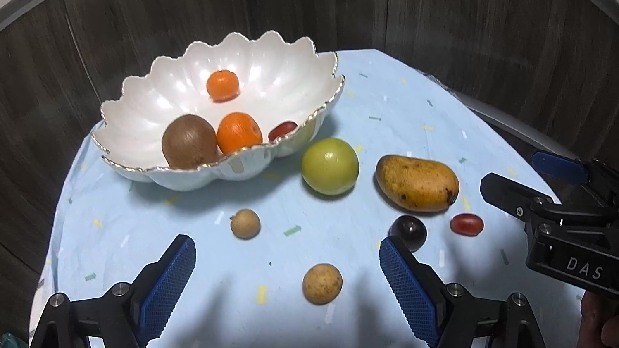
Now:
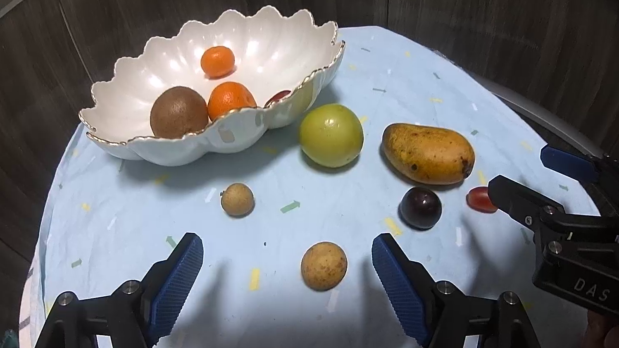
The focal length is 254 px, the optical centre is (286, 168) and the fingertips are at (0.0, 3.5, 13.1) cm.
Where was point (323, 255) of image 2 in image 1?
[322, 275]
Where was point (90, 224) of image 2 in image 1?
[103, 240]
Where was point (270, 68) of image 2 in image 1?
[273, 94]
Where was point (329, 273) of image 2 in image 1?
[327, 290]
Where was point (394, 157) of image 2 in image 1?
[386, 187]
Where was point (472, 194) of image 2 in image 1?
[455, 219]
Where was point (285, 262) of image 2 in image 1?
[289, 280]
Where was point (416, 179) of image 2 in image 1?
[405, 206]
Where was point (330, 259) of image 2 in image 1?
[328, 278]
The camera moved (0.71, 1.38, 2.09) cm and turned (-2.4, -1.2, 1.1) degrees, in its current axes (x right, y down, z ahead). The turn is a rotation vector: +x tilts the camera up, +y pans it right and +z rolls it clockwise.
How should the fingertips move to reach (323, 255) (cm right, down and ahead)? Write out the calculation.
Match in image 1: (322, 275)
Lens distortion: small
Without the rotation = (322, 275) rotated by (2.4, 1.2, -1.1) degrees = (329, 262)
Shift in y = 262 - 255 = 7 px, too small to triangulate
Estimated depth: about 12.9 cm
Right of the camera: about 1.9 cm
Down from the camera: about 4.6 cm
Offset = (right, down, depth) - fingertips = (1.9, 4.6, 12.9) - (0.0, 3.5, 13.1) = (1.9, 1.1, -0.2) cm
Would closing now pinch that exact spot? maybe
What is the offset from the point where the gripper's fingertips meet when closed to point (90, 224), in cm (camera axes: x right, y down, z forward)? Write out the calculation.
Match in image 1: (103, 240)
Lens distortion: too large to triangulate
Estimated depth: about 17.6 cm
Right of the camera: about -17.8 cm
Down from the camera: about 5.1 cm
Offset = (right, down, depth) - fingertips = (-17.8, 5.1, 17.6) - (0.0, 3.5, 13.1) = (-17.8, 1.6, 4.5) cm
Would closing now pinch that exact spot? no
